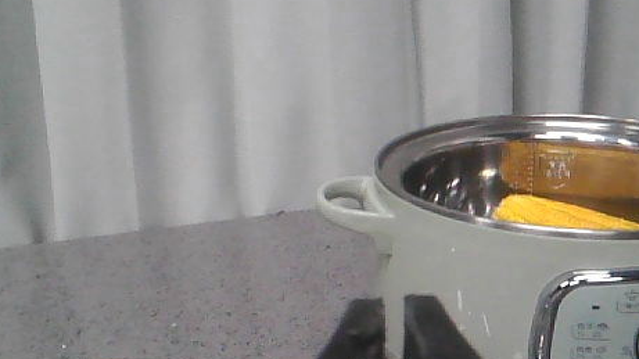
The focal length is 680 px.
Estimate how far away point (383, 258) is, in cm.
39.4
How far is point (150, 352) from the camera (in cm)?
47.8
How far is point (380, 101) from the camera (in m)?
0.696
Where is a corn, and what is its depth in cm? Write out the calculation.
Pixel: (520, 208)
Edges: (499, 206), (635, 222)
Size in the image = √((635 - 499)² + (222 - 206)²) = 137 px
Physical size ≈ 10.1 cm
Depth = focal length · physical size / size in the image = 680 · 10.1 / 137 = 50.1 cm
